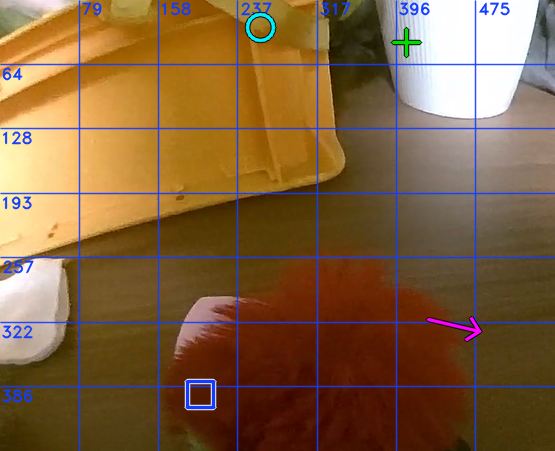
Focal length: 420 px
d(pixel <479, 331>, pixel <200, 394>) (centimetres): 13
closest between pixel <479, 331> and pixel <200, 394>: pixel <200, 394>
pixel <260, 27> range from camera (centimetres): 18
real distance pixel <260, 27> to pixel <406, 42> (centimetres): 16
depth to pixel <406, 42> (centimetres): 29
